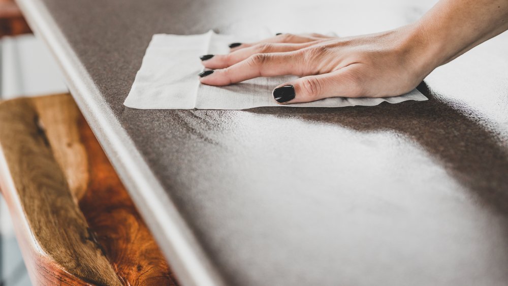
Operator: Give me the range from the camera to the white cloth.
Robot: about 487 millimeters
